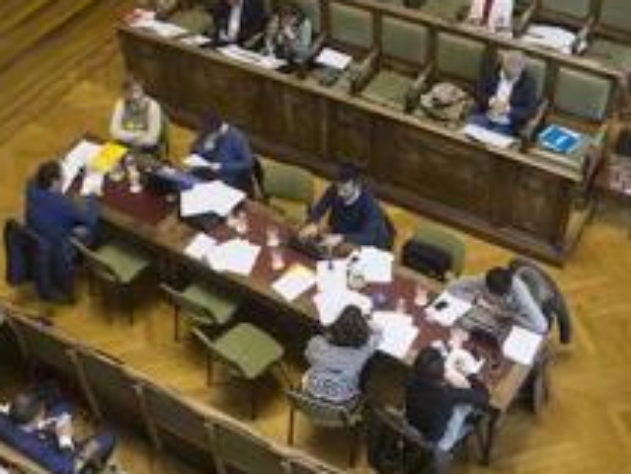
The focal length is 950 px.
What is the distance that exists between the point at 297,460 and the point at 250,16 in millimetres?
4670

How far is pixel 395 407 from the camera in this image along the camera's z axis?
6103 millimetres

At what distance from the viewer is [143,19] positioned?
859 cm

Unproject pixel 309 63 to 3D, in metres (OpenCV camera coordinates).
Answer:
(-0.04, -1.47, 8.09)

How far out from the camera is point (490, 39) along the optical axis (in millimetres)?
7592

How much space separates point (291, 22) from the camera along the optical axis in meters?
8.11

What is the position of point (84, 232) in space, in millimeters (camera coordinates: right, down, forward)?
(-1629, -30, 6806)

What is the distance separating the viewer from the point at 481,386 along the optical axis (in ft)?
17.9

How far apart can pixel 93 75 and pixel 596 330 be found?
17.7 ft

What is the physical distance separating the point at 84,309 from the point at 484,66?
12.1 feet

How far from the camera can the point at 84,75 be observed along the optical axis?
30.7 feet

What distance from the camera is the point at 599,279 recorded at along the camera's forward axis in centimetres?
715

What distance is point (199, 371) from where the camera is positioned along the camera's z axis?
21.9 feet

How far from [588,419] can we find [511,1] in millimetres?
3646

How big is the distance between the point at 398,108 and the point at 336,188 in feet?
4.53

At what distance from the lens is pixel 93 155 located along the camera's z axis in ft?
23.6

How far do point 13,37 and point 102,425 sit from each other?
4987mm

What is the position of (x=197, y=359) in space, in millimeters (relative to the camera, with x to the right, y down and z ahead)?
(-828, 869, 6741)
